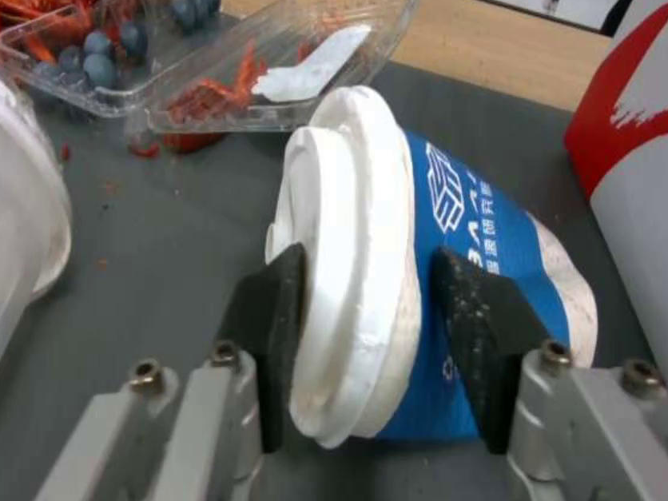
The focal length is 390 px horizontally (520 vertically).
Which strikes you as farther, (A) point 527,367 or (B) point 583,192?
(B) point 583,192

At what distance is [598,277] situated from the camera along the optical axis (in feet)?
0.76

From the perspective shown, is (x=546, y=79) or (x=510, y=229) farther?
(x=546, y=79)

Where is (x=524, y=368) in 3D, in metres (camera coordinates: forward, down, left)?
(0.085, 0.020, -0.042)

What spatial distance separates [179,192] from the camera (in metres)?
0.22

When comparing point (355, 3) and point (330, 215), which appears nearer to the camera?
point (330, 215)

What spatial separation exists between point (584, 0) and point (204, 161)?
2708mm

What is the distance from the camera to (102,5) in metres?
0.28

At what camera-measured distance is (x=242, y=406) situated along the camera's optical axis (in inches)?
3.25

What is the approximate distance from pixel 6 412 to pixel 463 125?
1.015 feet

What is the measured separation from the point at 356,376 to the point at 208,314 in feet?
0.31

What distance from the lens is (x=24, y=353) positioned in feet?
0.51

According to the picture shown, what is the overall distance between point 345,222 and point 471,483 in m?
0.10

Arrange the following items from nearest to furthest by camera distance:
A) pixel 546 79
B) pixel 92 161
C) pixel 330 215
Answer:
pixel 330 215 → pixel 92 161 → pixel 546 79

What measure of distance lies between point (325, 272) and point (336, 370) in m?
0.02

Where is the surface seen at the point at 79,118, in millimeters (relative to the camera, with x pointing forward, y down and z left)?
(243, -62, 159)

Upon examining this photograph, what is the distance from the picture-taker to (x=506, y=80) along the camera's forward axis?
384 mm

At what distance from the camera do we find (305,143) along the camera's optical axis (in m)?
0.13

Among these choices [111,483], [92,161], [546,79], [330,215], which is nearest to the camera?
[111,483]

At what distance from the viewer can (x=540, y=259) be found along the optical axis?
158mm

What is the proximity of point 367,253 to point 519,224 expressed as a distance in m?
0.09

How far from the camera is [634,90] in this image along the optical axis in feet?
0.74

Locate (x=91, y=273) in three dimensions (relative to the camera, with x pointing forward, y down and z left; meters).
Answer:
(0.181, 0.008, 0.113)
